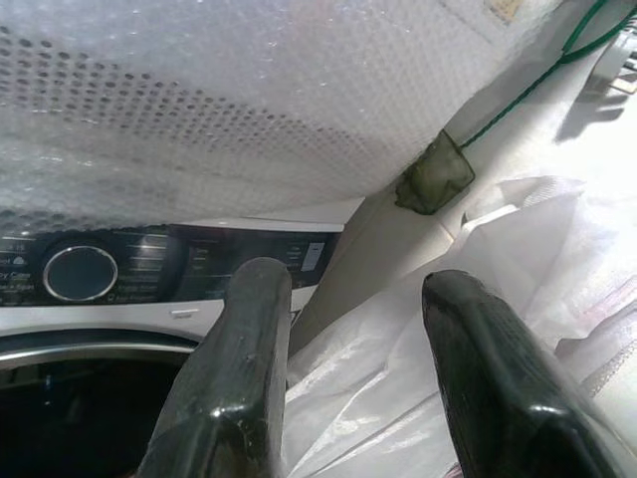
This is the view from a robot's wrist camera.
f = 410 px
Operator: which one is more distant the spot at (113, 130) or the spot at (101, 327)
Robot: the spot at (101, 327)
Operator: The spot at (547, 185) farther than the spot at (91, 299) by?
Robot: 72 mm
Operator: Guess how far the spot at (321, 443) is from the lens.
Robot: 506 mm
